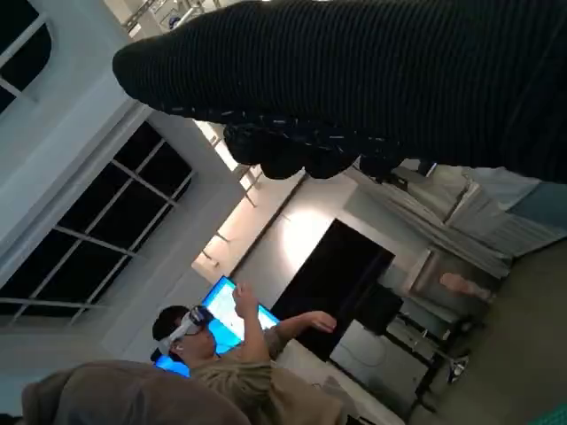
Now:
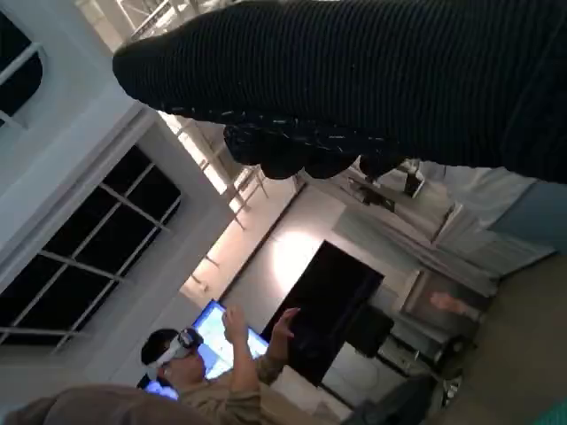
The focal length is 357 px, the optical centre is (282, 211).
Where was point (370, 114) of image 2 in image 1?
on the gripper
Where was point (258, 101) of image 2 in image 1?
on the gripper
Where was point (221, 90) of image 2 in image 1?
on the gripper
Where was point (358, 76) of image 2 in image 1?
on the gripper
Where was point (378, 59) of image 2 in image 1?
on the gripper
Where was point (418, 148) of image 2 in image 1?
on the gripper
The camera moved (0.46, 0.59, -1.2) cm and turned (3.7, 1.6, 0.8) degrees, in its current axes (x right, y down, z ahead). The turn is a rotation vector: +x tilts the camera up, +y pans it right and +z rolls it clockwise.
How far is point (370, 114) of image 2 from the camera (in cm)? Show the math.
In image 1: it moves with the camera, so can't triangulate
Depth by eye ~ 6.4 cm
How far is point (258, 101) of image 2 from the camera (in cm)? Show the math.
In image 1: it moves with the camera, so can't triangulate
Depth by eye ~ 7.2 cm
